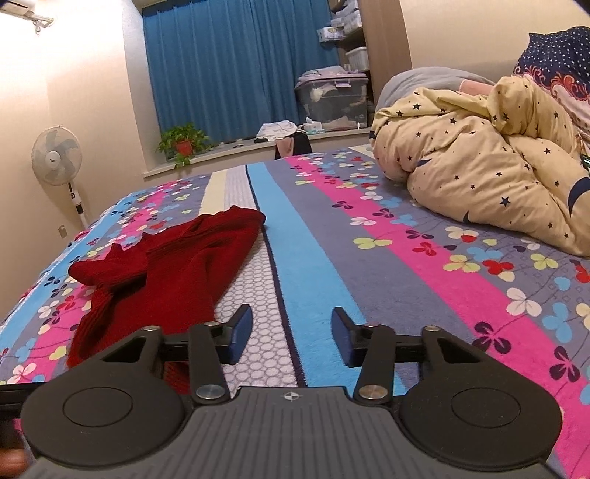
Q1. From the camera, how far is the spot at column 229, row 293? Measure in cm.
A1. 45.7 cm

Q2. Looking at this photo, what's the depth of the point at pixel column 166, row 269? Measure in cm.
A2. 49.7 cm

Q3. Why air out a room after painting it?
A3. Fresh air clears the paint fumes and helps the paint dry.

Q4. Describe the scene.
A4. A bed with a colorful striped and floral cover fills most of the view, with a dark red garment and a bundled star-patterned blanket on it. Behind it are a blue curtain, a potted plant, a standing fan and a clear storage bin. A black gripper is visible in the foreground.

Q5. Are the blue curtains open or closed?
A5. Closed

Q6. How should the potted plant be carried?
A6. Upright, holding the pot

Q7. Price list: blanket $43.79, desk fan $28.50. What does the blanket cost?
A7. $43.79

